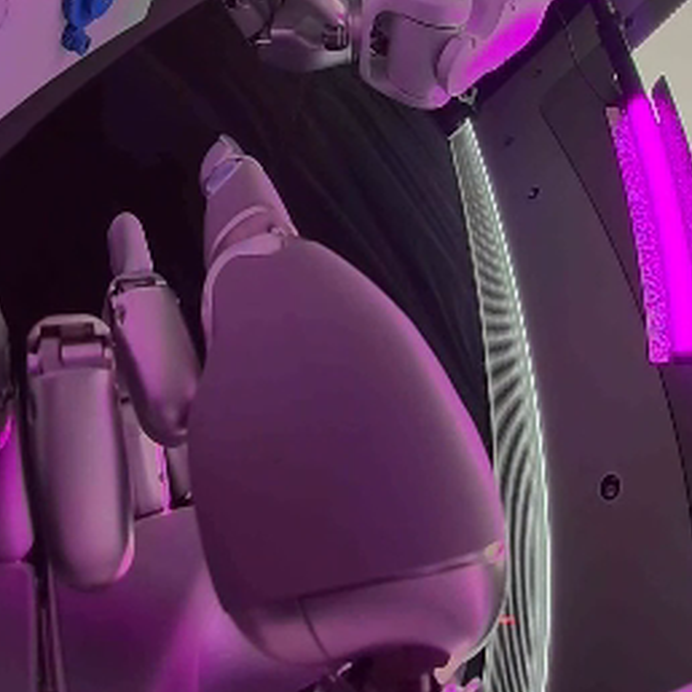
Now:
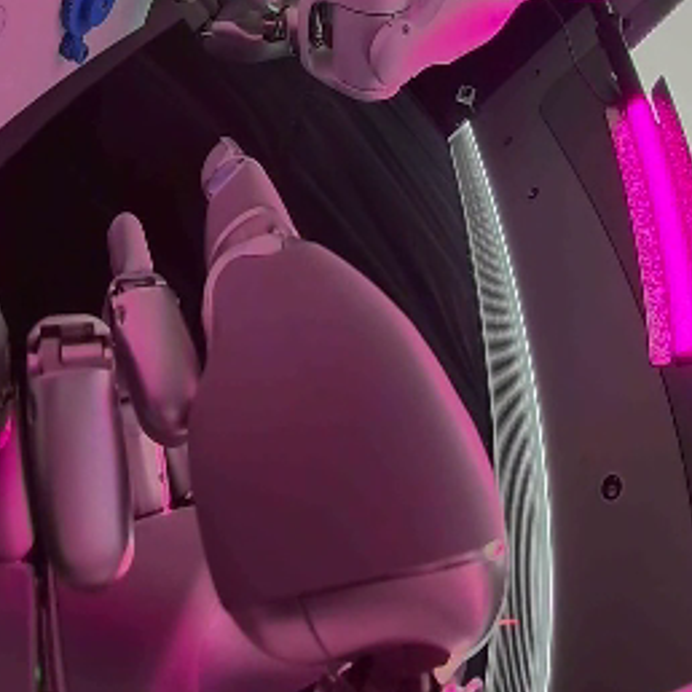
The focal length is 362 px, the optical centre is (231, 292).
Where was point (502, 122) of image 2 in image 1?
[503, 121]
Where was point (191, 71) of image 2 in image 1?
[193, 67]
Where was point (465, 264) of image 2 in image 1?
[465, 263]
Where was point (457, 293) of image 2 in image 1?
[457, 293]
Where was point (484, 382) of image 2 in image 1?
[484, 383]
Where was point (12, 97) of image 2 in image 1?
[13, 87]
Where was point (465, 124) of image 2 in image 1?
[466, 123]
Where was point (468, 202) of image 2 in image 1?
[468, 199]
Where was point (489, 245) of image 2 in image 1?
[489, 244]
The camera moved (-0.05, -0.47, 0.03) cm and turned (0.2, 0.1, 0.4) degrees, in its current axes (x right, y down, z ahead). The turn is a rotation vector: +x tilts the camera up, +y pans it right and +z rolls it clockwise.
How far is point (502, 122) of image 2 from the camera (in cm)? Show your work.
Same point in image 1: (503, 121)
Lens distortion: too large to triangulate
Depth ≈ 208.6 cm
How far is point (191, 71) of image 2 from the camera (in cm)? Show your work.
Same point in image 1: (193, 67)
Lens distortion: too large to triangulate
Depth ≈ 92.8 cm
